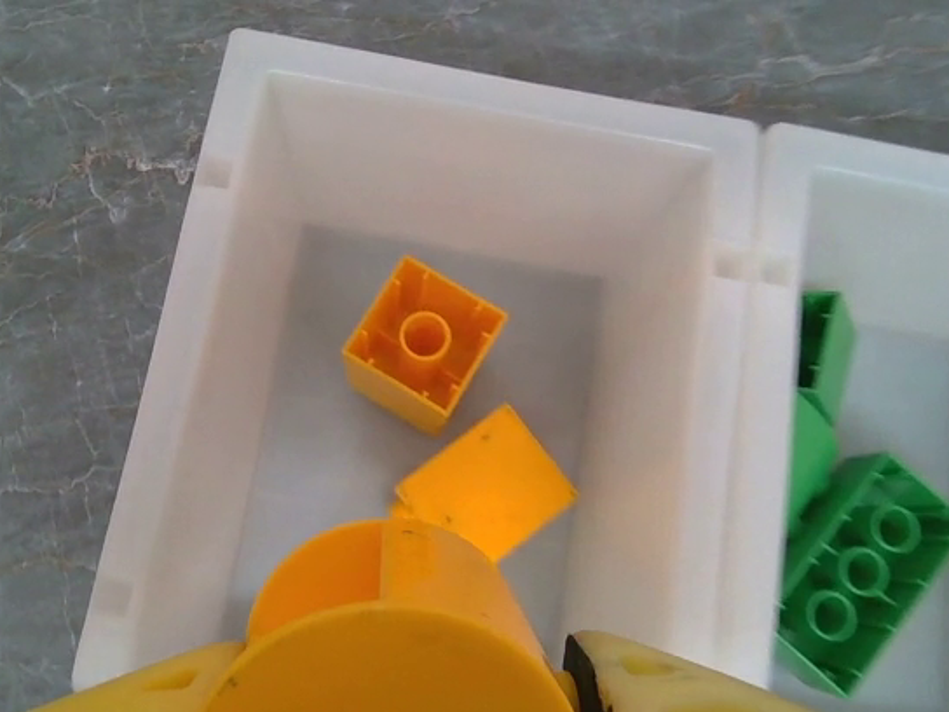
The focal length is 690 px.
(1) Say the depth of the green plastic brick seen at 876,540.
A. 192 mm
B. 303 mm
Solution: A
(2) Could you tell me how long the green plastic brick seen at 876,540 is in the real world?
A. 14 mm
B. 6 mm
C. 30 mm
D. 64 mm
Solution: D
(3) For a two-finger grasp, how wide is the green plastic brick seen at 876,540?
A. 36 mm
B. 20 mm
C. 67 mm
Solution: A
